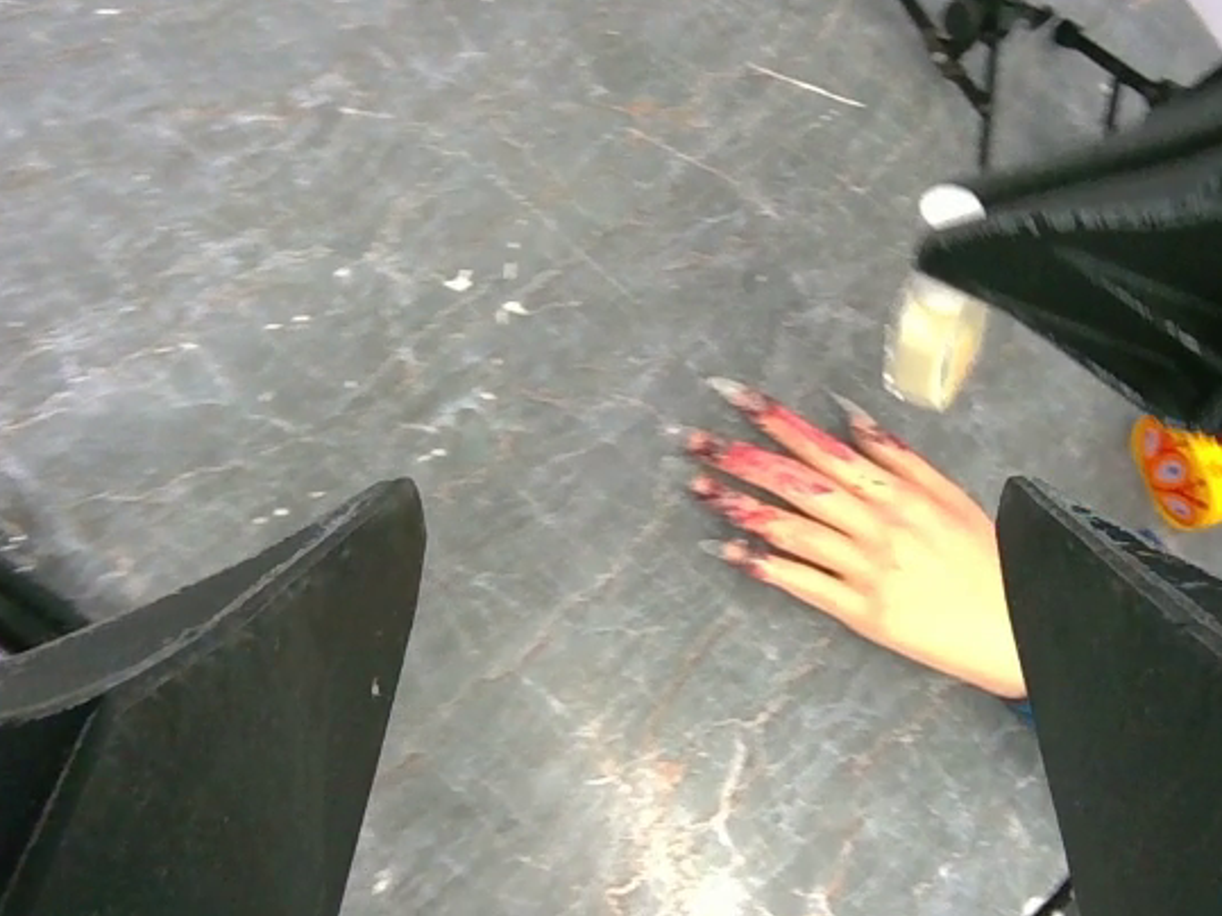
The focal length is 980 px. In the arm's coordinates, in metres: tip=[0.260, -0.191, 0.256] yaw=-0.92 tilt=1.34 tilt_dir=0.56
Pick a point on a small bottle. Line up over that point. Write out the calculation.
Small bottle: at (932, 338)
Spot straight below the gripper: (477, 701)
Error right in the image ≈ 0.095 m
Error up in the image ≈ 0.082 m
Image right, in the arm's axes = (cos(yaw), sin(yaw)) = (cos(-0.92), sin(-0.92)) = (0.606, -0.796)
Image up, in the arm's axes = (-sin(yaw), cos(yaw)) = (0.796, 0.606)
Move = error right × image right + error up × image up = 0.095 × (0.606, -0.796) + 0.082 × (0.796, 0.606) = (0.123, -0.026) m
Target = tip + move = (0.260, -0.191) + (0.123, -0.026) = (0.383, -0.217) m
Distance to move = √(0.123² + (-0.026)²) = 0.126 m
Already lined up (within 0.02 m)? 0.126 ≥ 0.02, so no
